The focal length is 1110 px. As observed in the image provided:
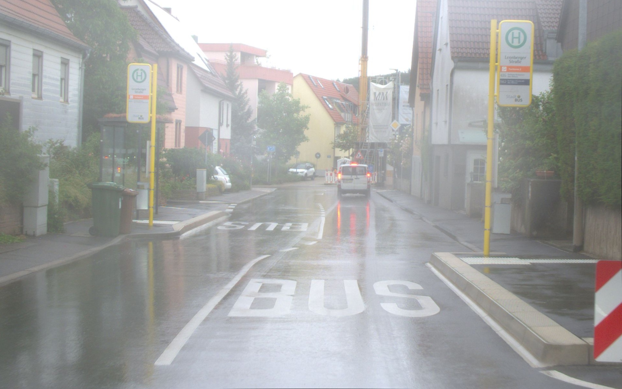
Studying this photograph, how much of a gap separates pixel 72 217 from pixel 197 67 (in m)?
36.4

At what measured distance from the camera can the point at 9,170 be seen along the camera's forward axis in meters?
20.1

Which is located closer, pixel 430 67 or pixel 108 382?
pixel 108 382

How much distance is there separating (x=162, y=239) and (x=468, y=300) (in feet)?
51.9

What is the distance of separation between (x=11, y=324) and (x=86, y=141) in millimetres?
14884

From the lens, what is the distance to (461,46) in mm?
40801

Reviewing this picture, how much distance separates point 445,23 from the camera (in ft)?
155

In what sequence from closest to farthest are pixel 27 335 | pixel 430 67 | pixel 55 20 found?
1. pixel 27 335
2. pixel 55 20
3. pixel 430 67

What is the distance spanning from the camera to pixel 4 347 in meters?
19.9

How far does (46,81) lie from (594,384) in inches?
957

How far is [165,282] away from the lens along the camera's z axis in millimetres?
25521

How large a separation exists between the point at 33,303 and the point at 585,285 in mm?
14609

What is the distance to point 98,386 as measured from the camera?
7703 mm

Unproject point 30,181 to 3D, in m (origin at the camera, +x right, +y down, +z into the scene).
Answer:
(-5.18, -0.16, 20.70)

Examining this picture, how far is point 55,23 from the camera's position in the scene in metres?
31.5

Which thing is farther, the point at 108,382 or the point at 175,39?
the point at 175,39

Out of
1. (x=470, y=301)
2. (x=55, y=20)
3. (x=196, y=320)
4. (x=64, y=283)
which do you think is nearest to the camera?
(x=470, y=301)

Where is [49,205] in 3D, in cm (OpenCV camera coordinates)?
(-497, 29, 2123)

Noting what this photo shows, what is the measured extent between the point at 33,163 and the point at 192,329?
10.7 metres

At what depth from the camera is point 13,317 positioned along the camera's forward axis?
2019cm

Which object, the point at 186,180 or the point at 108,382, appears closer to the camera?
the point at 108,382

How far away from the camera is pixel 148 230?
23452 millimetres

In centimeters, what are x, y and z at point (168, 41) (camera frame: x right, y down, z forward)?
(-687, -723, 5443)
